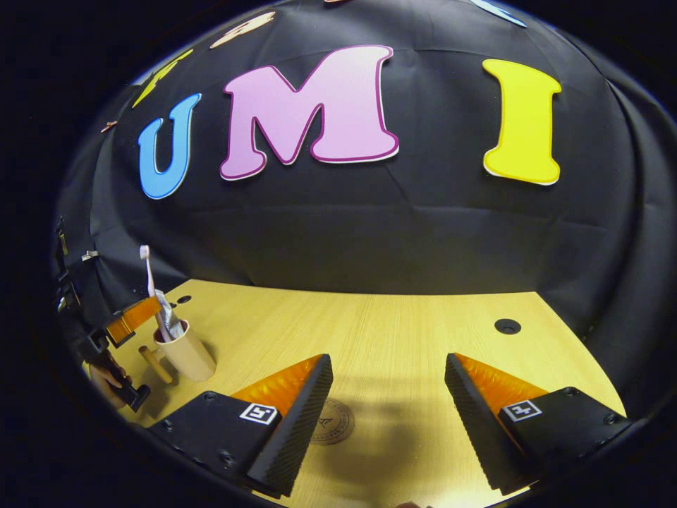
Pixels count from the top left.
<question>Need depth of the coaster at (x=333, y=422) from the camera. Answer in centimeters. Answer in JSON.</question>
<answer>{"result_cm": 20.9}</answer>
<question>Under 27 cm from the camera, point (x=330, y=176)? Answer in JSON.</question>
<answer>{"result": false}</answer>
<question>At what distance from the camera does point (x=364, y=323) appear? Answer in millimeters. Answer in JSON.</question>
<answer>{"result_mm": 413}</answer>
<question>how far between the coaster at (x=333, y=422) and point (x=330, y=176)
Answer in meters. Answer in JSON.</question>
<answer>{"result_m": 0.433}</answer>
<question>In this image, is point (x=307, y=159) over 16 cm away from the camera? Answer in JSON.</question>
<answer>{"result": true}</answer>
